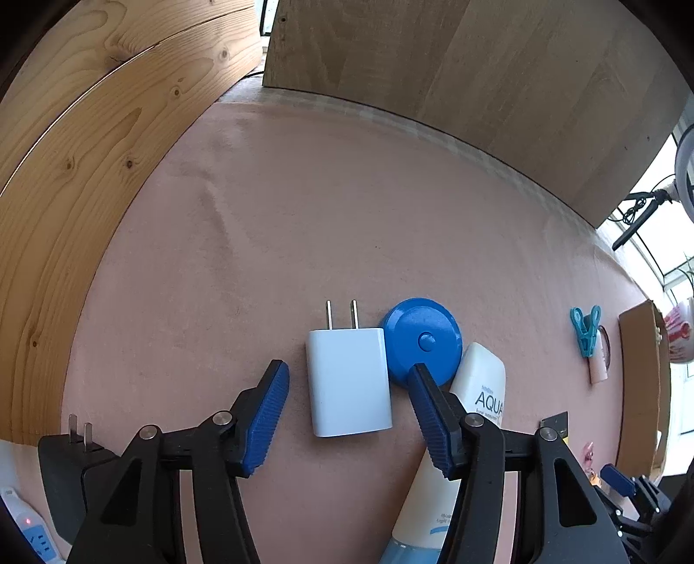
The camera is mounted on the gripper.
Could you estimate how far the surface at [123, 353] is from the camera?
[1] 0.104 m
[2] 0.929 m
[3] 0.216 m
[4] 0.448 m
[1]
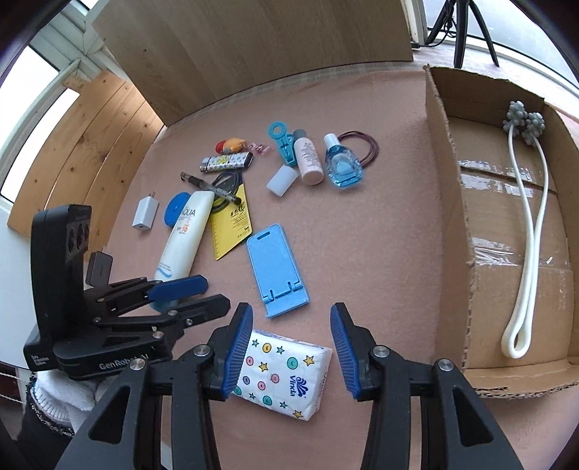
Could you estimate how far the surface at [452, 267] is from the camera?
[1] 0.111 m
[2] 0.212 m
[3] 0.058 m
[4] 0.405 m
[1]
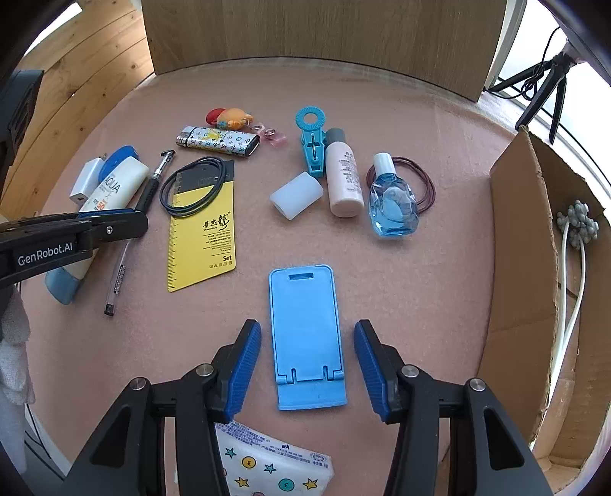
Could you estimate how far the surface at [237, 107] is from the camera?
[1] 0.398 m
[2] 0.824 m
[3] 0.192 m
[3]
